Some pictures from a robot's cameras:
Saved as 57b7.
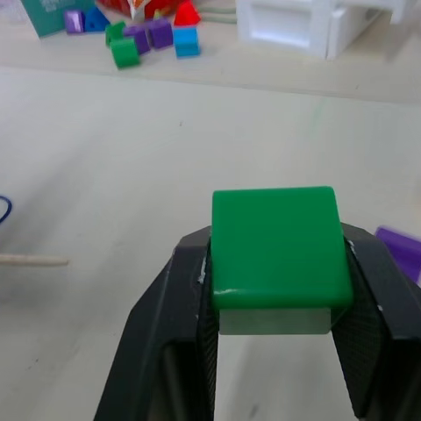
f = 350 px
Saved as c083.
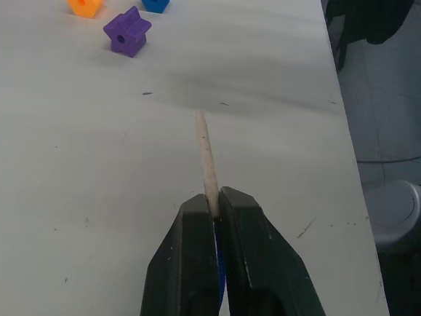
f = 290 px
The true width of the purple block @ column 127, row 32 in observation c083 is 0.039 metres.
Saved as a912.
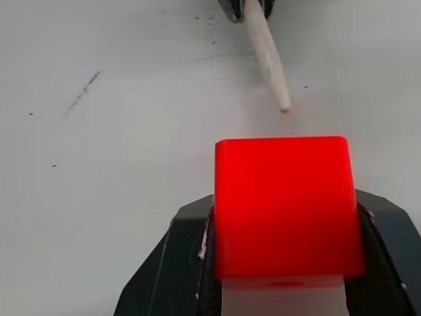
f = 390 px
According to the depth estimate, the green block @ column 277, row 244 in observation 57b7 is 0.074 metres from the camera.
